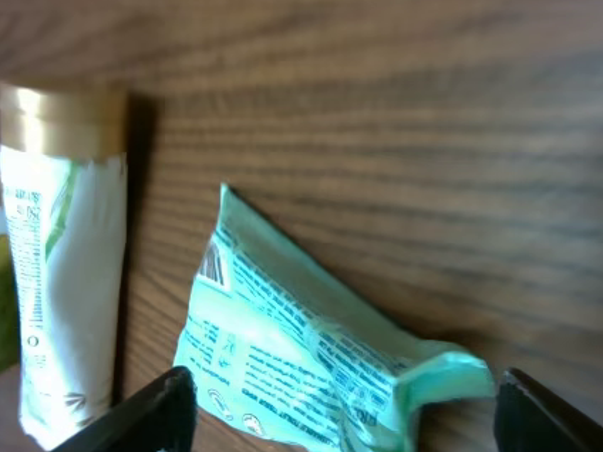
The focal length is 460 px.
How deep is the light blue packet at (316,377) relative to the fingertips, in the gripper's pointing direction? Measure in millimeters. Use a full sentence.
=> Only counting the approach direction, the light blue packet at (316,377) is forward of the fingertip plane by 35 millimeters.
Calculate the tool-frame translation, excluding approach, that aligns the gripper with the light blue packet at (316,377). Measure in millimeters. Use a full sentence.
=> The alignment correction needed for the light blue packet at (316,377) in the end effector's frame is 8 millimeters left and 28 millimeters down.
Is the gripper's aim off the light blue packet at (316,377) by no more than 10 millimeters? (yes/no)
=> no
